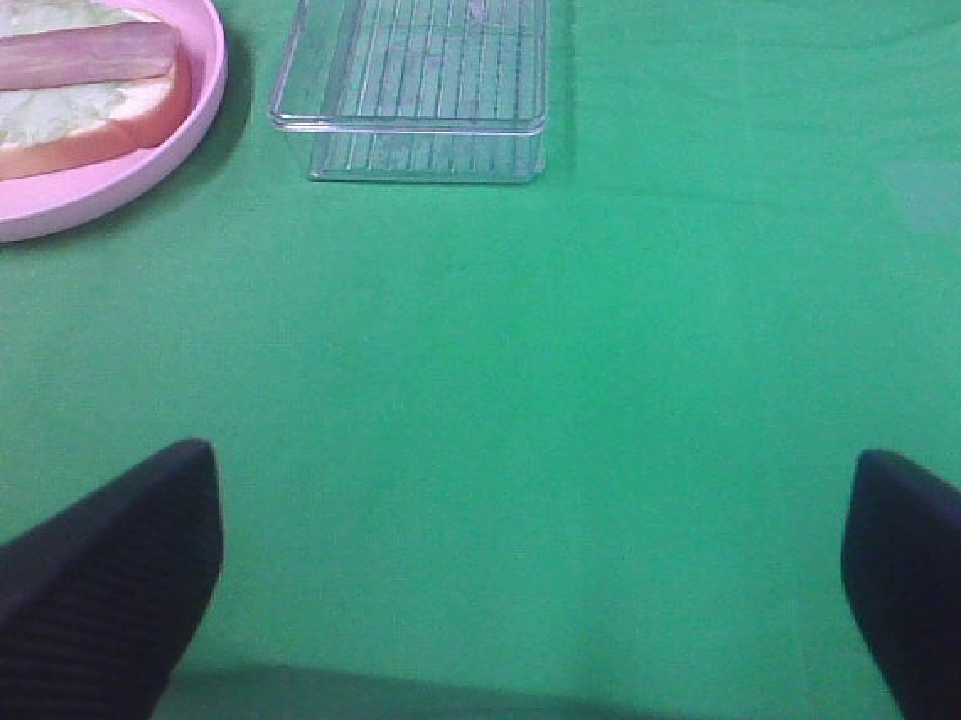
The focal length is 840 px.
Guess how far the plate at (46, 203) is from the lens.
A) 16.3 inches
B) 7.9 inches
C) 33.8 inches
A
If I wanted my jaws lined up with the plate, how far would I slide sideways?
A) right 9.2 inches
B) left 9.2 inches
B
